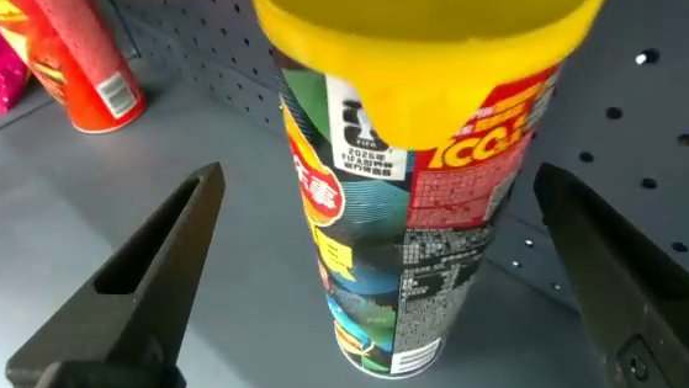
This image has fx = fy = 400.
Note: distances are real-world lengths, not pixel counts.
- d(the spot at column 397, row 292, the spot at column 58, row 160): 34.3 centimetres
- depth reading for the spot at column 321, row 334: 25.2 centimetres
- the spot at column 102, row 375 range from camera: 6.6 centimetres
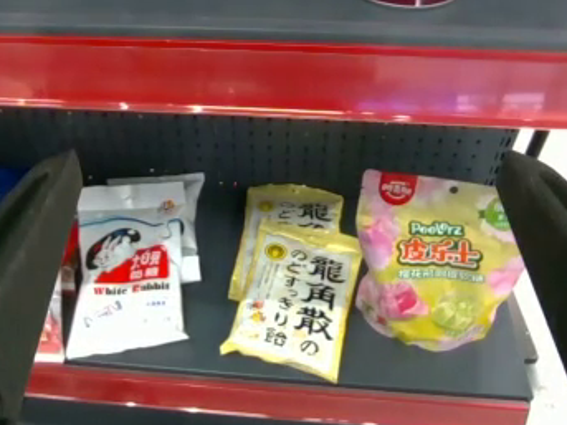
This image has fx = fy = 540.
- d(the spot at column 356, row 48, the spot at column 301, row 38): 2.9 centimetres
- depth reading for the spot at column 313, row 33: 28.8 centimetres
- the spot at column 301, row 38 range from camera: 28.8 centimetres
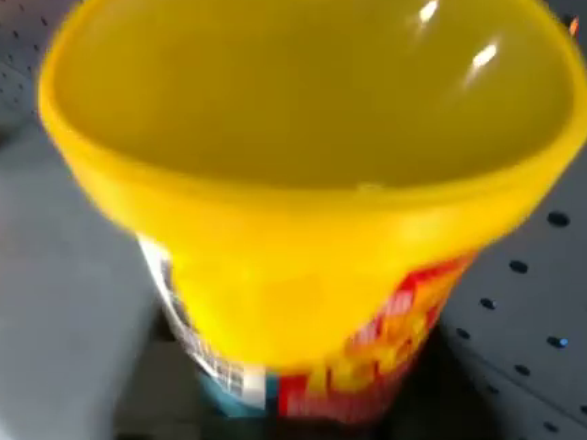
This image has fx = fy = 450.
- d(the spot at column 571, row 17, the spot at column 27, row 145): 36.9 centimetres
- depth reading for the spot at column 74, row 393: 22.9 centimetres
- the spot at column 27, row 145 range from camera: 35.4 centimetres
